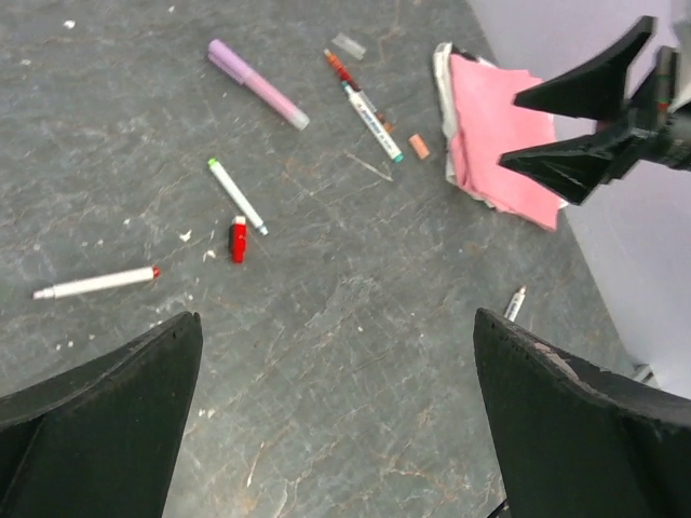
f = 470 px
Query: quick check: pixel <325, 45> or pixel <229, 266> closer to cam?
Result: Pixel <229, 266>
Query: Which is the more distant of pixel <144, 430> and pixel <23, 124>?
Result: Pixel <23, 124>
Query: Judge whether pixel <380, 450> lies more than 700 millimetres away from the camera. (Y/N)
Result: N
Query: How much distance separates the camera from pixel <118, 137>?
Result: 379 millimetres
